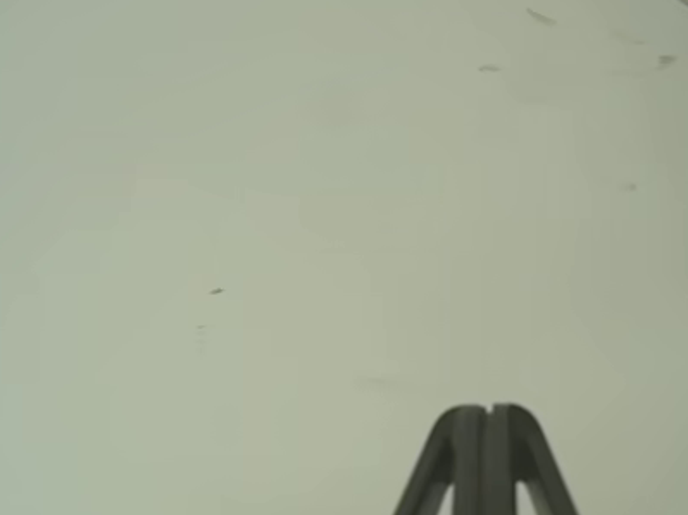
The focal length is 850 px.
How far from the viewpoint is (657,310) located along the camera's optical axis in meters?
0.656

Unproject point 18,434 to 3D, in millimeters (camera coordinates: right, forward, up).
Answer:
(-258, 717, -145)

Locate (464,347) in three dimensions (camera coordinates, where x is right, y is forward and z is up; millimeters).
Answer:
(97, 676, -71)

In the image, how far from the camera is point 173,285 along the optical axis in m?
0.679

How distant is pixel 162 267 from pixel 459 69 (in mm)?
265

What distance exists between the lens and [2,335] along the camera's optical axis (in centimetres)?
69.5

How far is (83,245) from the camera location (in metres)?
0.675

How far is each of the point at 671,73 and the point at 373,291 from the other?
0.911 feet

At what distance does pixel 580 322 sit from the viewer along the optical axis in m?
0.663

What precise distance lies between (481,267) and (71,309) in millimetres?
313

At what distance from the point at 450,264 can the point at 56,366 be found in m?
0.317

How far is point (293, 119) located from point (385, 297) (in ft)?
0.477

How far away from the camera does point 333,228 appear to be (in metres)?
0.659

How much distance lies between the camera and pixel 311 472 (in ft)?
2.344

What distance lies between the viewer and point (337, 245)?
66.2 centimetres

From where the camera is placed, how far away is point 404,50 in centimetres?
62.3

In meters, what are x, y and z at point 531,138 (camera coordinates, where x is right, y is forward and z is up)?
(0.140, 0.630, 0.089)

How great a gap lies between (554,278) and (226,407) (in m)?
0.286
